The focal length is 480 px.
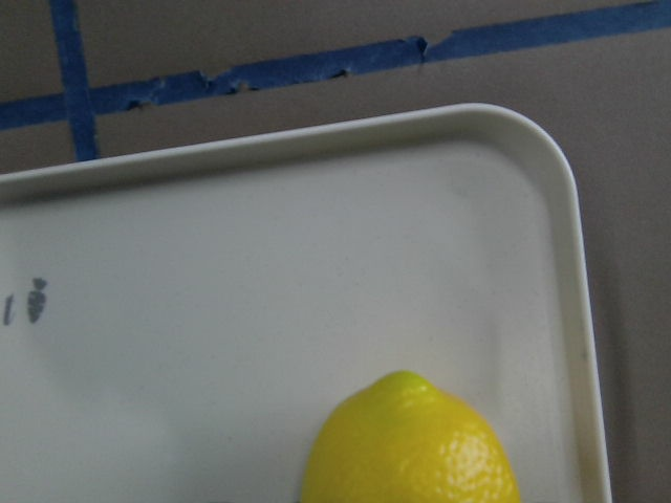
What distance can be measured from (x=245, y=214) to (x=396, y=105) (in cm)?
6.7

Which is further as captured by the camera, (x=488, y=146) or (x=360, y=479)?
(x=488, y=146)

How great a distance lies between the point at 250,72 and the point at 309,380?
0.115m

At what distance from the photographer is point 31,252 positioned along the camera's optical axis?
181 mm

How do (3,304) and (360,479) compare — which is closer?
(360,479)

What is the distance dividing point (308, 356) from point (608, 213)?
119mm

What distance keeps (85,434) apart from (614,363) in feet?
0.649

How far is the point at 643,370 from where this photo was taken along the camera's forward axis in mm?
174

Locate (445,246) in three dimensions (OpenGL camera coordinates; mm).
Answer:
(39, 1, -173)

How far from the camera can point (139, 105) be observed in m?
0.178

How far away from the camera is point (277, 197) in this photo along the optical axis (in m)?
0.176

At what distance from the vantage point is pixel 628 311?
0.173m

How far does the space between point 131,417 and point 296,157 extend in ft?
0.378

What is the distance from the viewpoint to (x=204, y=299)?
179 mm

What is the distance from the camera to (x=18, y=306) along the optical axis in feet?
0.598

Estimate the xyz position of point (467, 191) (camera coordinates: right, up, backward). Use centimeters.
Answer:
(4.6, 2.1, -17.2)

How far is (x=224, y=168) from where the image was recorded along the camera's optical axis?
0.176 meters

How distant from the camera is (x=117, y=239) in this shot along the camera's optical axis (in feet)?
0.588

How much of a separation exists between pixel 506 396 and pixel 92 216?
0.165 meters

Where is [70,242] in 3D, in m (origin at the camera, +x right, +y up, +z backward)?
(-0.099, 0.003, -0.180)
